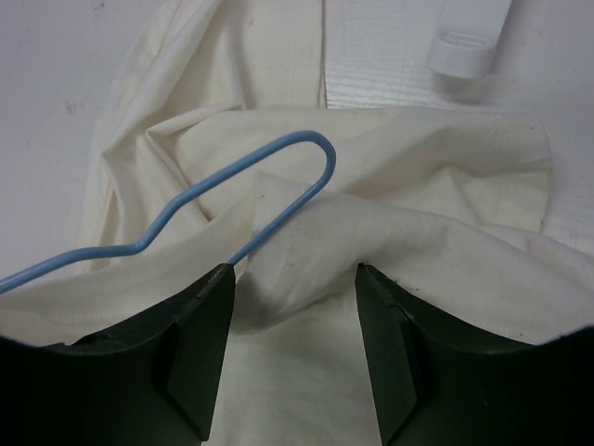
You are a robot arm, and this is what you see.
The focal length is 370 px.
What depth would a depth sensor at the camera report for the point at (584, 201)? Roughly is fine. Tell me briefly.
The point at (584, 201) appears at a camera distance of 17 cm.
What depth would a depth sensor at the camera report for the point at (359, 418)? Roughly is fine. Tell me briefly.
The point at (359, 418) appears at a camera distance of 15 cm.
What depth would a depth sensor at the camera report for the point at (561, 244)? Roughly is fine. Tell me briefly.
The point at (561, 244) appears at a camera distance of 16 cm.
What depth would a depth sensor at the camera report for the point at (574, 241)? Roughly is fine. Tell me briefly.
The point at (574, 241) appears at a camera distance of 17 cm.
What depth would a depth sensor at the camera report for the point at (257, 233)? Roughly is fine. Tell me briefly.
The point at (257, 233) appears at a camera distance of 15 cm.
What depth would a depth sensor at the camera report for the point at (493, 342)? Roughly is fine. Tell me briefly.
The point at (493, 342) appears at a camera distance of 7 cm.
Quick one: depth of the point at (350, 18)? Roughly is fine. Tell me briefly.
The point at (350, 18) has a depth from the camera of 22 cm.
